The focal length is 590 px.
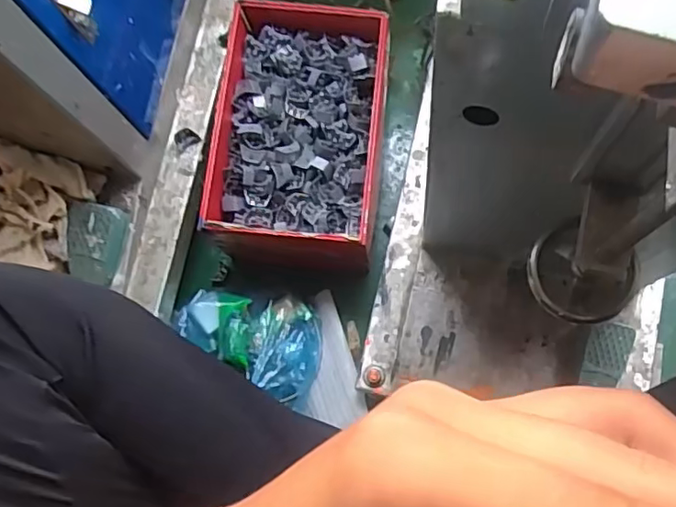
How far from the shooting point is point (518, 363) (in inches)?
31.87

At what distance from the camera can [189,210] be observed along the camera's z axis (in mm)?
955

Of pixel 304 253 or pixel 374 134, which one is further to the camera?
pixel 304 253

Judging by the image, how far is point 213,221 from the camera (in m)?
0.87

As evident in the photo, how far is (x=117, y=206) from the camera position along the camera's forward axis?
912 mm

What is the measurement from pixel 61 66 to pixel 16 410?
0.55 meters

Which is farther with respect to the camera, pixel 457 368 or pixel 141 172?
pixel 141 172

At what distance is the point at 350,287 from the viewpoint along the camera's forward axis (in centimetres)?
99.5

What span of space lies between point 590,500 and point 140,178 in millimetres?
907

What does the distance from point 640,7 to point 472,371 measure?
0.76 meters

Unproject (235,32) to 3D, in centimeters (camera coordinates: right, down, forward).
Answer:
(-14.6, -32.5, 94.9)

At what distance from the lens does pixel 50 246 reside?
894 mm

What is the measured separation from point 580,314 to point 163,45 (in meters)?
0.76

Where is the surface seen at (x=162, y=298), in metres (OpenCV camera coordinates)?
(-0.260, 0.071, 0.933)

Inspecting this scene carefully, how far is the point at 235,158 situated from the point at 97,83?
21.0cm

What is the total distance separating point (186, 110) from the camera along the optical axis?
99.9 centimetres

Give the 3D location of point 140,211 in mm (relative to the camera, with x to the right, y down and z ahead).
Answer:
(-286, -57, 933)

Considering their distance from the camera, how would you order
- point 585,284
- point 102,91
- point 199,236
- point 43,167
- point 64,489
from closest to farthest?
point 64,489
point 585,284
point 102,91
point 43,167
point 199,236

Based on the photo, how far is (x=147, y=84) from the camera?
3.063 ft

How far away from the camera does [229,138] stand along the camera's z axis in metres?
0.94

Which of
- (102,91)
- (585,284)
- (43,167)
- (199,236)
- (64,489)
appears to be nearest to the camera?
(64,489)

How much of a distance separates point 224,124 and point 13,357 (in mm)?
697
